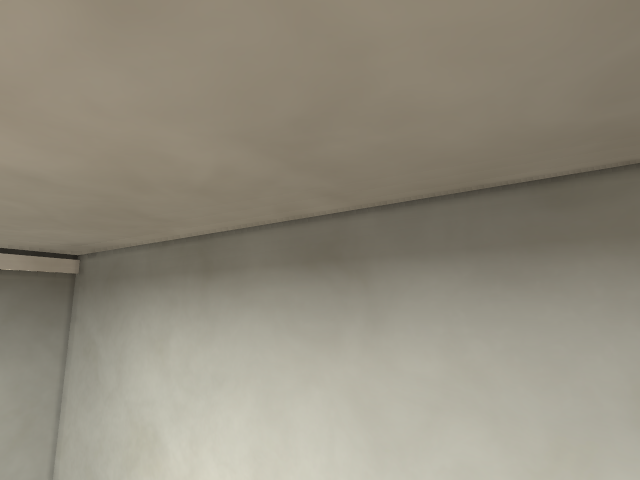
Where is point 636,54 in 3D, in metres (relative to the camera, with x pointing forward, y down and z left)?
(0.534, -0.288, -0.492)

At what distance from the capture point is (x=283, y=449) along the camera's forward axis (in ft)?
4.686

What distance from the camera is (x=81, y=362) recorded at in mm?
2355

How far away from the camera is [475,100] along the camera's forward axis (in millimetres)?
651

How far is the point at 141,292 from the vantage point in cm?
210.9

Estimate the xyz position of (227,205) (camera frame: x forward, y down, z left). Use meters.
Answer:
(1.329, -0.133, 0.358)

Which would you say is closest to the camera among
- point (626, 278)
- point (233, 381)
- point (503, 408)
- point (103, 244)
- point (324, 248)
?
point (626, 278)

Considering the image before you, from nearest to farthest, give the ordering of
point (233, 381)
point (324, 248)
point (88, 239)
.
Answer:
point (324, 248) < point (233, 381) < point (88, 239)

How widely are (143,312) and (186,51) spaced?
75.49 inches

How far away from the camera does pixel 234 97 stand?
63.1 centimetres

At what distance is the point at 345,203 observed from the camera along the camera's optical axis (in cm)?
132.4

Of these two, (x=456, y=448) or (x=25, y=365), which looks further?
(x=25, y=365)

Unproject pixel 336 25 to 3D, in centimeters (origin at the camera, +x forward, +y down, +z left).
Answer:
(47.0, -29.3, -2.3)

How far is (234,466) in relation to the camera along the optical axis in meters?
1.548

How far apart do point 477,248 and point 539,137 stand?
1.440 ft

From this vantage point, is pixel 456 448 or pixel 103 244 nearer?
pixel 456 448

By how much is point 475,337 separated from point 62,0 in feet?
4.059

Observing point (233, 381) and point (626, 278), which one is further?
point (233, 381)

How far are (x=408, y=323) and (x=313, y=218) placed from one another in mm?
597

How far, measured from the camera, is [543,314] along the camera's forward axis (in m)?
1.029

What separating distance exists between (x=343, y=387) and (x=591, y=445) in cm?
75.8

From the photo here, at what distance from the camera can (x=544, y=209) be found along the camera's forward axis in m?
1.067

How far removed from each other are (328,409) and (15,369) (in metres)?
2.194
